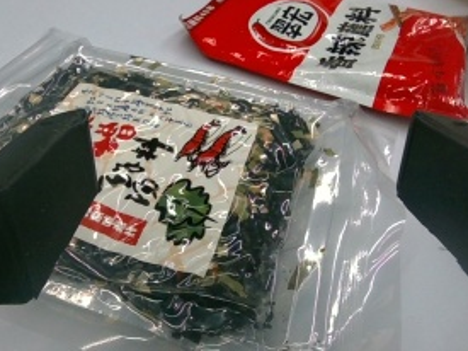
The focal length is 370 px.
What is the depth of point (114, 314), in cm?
14.7
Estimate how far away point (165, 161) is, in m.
0.198
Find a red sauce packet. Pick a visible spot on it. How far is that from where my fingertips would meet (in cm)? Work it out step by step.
Where the fingertips would meet: at (240, 130), depth ≈ 10.8 cm
Red sauce packet: at (373, 53), depth ≈ 27.4 cm
Forward = object depth − fingertip depth = 27.4 − 10.8 = 16.6 cm
Right of the fingertips ≈ 10.6 cm
Down from the fingertips ≈ -6.5 cm
Straight-line distance = √(forward² + right² + down²) = √(16.6² + 10.6² + (-6.5)²) = 20.7 cm
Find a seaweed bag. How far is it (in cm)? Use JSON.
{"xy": [291, 261], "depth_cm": 16.9}
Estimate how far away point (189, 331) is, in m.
0.142
